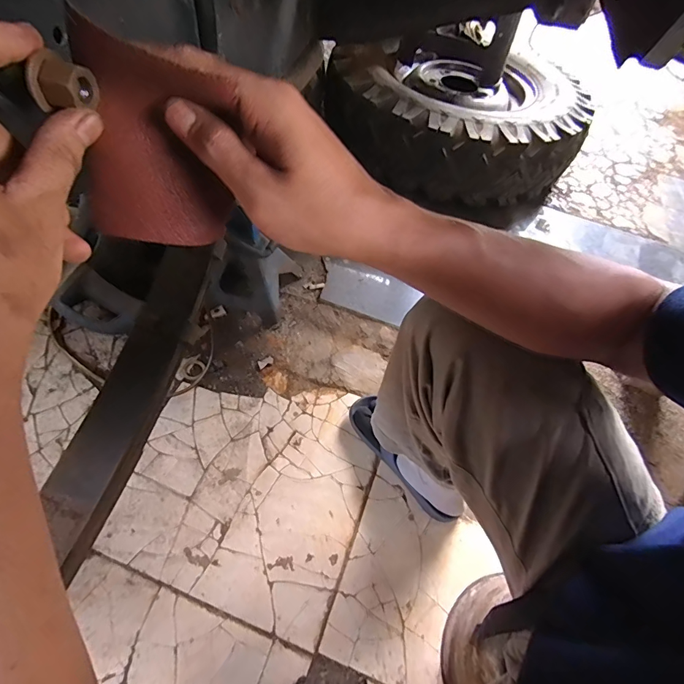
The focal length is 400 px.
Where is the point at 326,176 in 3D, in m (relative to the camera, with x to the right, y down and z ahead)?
(-0.007, -0.079, 0.191)

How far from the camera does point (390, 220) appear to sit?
0.698 ft

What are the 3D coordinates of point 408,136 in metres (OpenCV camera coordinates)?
(0.166, -0.514, 1.002)

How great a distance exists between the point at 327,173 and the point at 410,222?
0.054 meters

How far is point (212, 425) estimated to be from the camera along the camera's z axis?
2.414 feet

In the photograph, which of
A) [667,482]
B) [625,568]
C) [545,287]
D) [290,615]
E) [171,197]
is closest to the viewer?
[171,197]

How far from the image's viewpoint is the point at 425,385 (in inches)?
14.24

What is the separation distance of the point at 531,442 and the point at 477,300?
14.8 cm

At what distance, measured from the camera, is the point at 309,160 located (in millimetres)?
185

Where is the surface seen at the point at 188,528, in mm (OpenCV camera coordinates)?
(-245, 297, 640)

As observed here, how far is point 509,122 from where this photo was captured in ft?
3.294

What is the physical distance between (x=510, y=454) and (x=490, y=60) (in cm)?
126.8

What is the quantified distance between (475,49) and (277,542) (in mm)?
1363

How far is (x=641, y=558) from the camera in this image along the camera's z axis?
0.912 feet

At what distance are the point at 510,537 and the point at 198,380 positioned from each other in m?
0.602

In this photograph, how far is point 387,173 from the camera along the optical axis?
1.086 metres

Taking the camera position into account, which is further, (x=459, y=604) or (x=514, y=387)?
(x=459, y=604)

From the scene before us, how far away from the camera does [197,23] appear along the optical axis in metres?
0.363

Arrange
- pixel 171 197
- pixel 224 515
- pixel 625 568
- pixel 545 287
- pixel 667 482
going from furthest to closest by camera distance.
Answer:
pixel 667 482
pixel 224 515
pixel 625 568
pixel 545 287
pixel 171 197

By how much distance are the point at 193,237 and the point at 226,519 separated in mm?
562

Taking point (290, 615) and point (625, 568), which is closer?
point (625, 568)

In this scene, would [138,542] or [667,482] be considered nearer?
[138,542]

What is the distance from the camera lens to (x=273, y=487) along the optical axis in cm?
68.4
